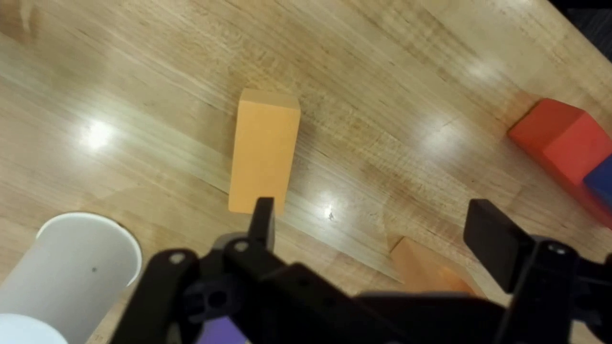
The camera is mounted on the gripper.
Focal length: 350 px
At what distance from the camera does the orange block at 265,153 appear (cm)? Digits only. 21.3
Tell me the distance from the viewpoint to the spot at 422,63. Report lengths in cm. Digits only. 24.6
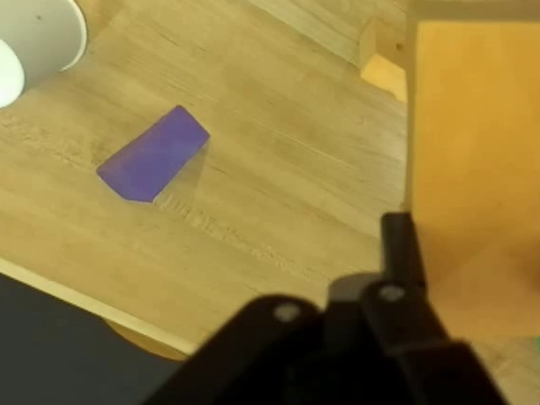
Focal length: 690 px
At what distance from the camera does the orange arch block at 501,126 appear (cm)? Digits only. 14.9
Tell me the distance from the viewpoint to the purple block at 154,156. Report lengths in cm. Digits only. 58.0
